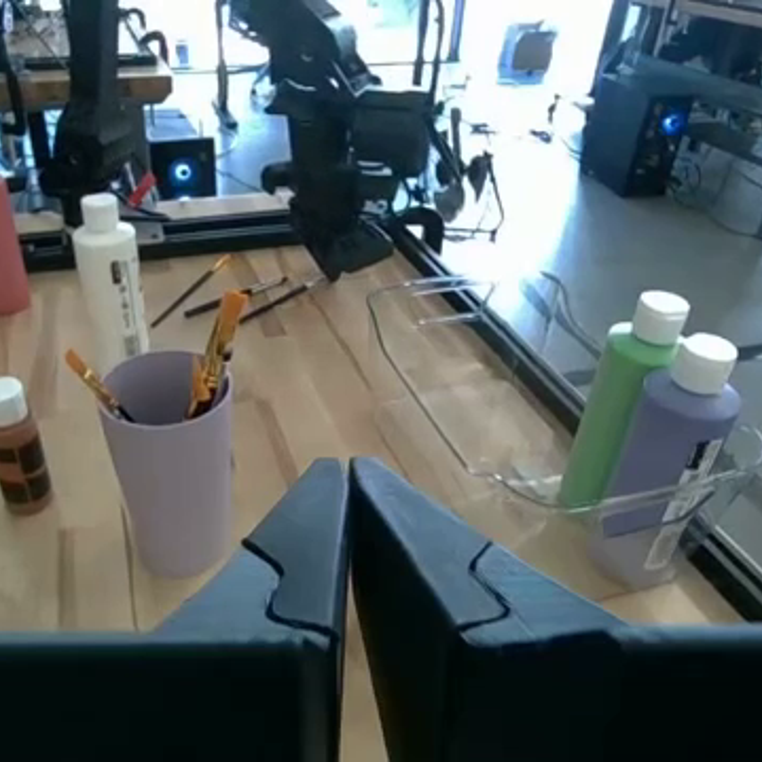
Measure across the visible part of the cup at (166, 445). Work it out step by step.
Physical size ≈ 14.1 cm
Opposite edges: (166, 352), (166, 574)
Size in the image = 574 − 352 = 222 px
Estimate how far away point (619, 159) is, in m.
3.201
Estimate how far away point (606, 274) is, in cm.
260.7
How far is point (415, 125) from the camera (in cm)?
59.3
